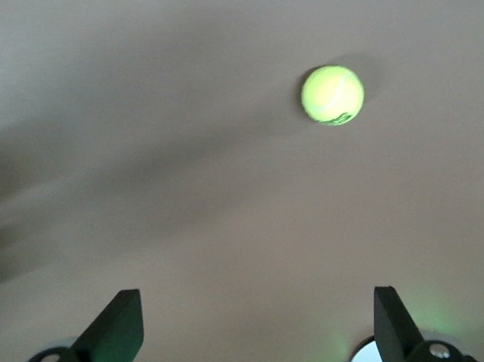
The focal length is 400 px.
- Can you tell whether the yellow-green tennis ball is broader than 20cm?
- no
